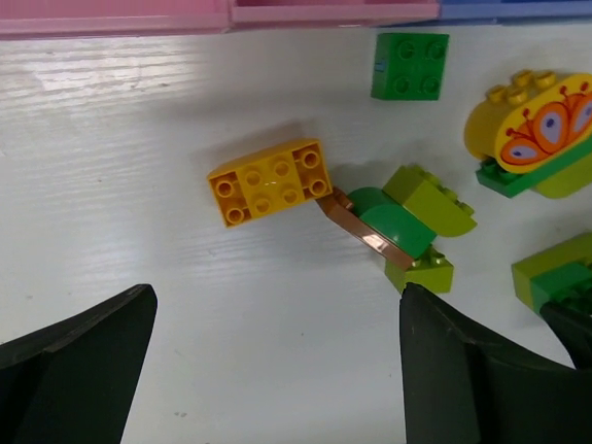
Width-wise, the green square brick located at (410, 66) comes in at 0.036 m.
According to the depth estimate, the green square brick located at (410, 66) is 0.204 m from the camera.
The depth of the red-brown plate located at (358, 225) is 0.225 m.
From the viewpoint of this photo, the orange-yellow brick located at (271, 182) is 0.219 m away.
